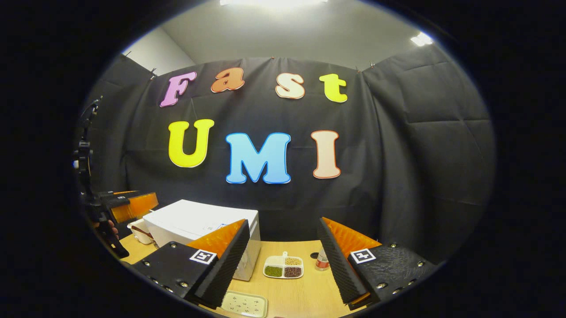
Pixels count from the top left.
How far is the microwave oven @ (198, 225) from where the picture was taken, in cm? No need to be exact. 36
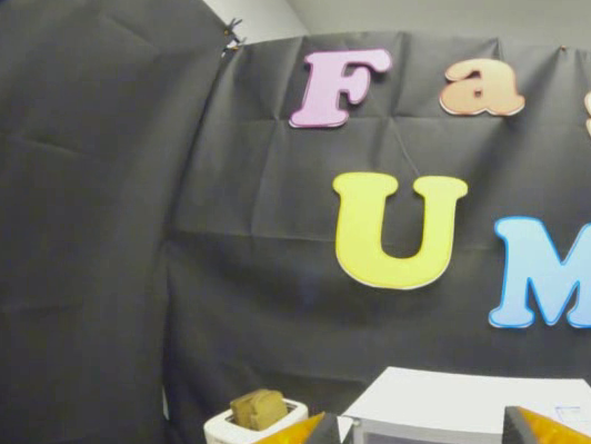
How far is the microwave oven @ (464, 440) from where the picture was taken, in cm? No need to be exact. 35
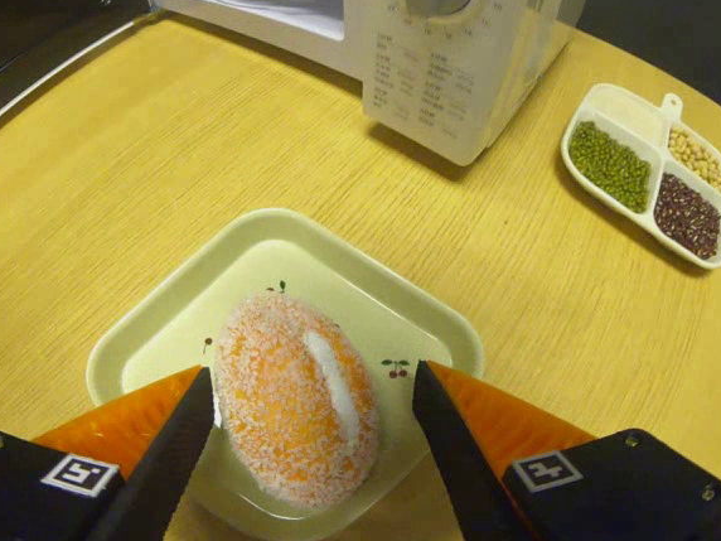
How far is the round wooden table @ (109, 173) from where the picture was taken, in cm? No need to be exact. 22
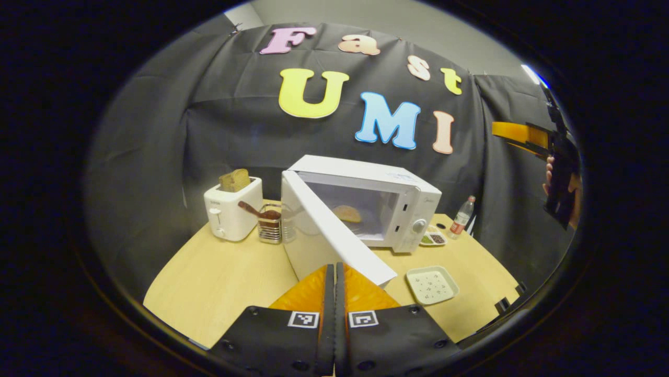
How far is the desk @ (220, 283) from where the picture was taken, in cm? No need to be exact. 28
